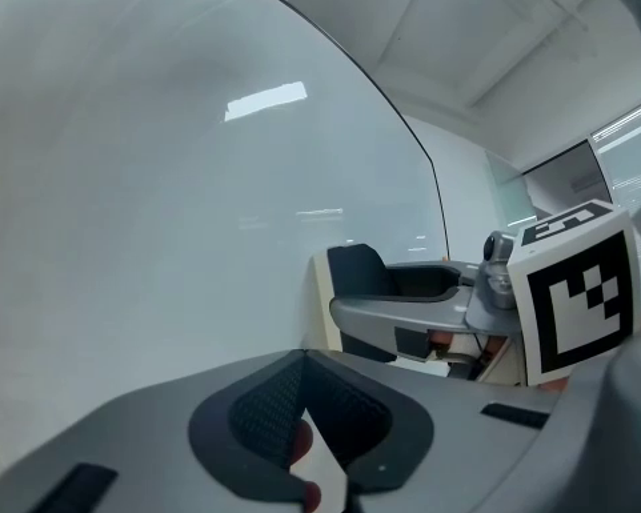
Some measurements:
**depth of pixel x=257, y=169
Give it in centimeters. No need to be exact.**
16 cm.

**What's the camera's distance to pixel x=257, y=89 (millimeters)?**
164 mm.

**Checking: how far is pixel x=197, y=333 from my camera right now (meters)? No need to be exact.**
0.11 m.

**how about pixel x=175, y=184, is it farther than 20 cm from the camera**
No.

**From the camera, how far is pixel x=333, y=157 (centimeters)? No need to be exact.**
24 cm.

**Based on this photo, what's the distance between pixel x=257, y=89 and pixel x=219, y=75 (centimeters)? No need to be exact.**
4 cm.

